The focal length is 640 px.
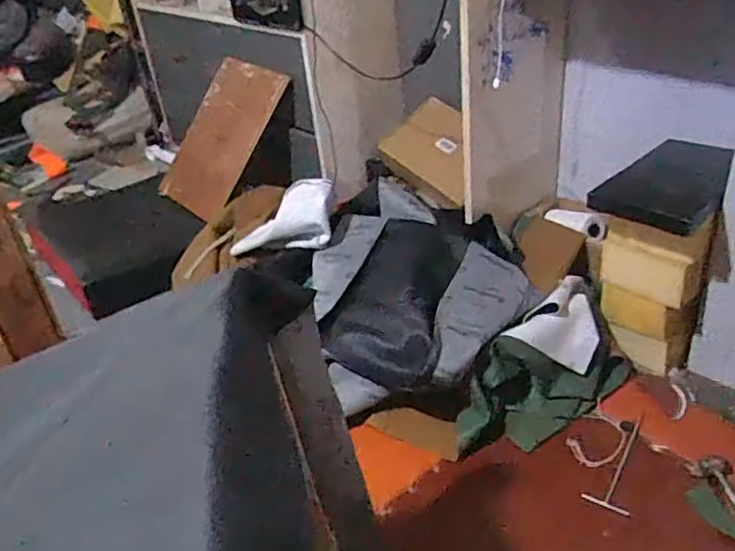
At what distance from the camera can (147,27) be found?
1964mm

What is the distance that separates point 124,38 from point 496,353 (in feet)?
5.38

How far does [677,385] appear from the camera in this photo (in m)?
1.05

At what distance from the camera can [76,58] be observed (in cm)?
206.9

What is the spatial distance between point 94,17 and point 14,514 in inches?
76.69

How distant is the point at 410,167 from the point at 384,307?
17.98 inches

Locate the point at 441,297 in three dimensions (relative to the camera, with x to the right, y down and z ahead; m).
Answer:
(0.126, 0.037, 1.081)

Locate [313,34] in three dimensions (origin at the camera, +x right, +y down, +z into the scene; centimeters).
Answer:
(-11.6, -52.2, 138.1)

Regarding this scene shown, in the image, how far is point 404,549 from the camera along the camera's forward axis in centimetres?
86.1

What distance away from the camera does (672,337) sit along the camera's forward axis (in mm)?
1037

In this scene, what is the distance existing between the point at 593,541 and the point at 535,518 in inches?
3.18

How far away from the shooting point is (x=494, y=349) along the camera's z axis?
3.354 ft

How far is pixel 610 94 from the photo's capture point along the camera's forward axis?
123.8 centimetres

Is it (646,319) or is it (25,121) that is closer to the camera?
(646,319)

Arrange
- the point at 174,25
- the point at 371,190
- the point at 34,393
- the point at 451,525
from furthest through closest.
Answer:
the point at 174,25, the point at 371,190, the point at 451,525, the point at 34,393

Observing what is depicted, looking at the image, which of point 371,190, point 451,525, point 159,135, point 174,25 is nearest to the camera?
point 451,525

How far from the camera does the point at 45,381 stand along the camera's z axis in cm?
57.0

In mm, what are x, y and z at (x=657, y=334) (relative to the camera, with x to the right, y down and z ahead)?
(491, 100, 1065)

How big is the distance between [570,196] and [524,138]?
8.10 inches

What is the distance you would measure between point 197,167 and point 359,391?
82.2 cm

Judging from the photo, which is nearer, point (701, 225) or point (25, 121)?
point (701, 225)

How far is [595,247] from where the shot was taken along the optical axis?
1.23 meters

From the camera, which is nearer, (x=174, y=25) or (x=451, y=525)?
(x=451, y=525)
